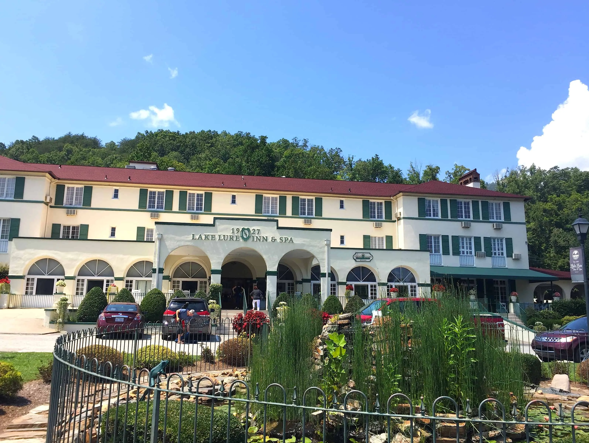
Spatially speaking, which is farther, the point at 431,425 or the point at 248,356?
the point at 248,356

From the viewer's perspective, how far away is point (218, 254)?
26750 mm

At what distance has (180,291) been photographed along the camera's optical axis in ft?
81.7

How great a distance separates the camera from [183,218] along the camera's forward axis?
111 feet

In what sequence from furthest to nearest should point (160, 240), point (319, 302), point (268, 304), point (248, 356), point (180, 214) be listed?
point (180, 214) → point (160, 240) → point (268, 304) → point (319, 302) → point (248, 356)

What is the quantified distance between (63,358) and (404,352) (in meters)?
4.93

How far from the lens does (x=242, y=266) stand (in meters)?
34.1

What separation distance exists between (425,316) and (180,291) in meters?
19.3

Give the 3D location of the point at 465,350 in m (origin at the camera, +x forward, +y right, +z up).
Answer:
(6.63, 2.50, -1.88)

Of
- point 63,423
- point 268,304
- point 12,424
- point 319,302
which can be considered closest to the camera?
point 63,423

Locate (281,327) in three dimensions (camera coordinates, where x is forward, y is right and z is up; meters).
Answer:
(8.31, -0.24, -1.94)

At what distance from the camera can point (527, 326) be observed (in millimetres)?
25344

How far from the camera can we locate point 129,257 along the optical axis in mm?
28688

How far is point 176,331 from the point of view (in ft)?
57.6

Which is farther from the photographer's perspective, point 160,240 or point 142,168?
point 142,168

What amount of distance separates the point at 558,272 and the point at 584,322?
24388 mm

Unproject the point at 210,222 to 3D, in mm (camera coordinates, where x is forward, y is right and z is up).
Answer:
(34281, -6335, -90)

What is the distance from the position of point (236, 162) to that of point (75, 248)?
100 ft

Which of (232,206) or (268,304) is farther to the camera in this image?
(232,206)

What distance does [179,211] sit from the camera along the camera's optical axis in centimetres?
3388

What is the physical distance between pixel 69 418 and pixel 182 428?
134 centimetres

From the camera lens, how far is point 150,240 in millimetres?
32500

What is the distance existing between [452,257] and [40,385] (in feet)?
100
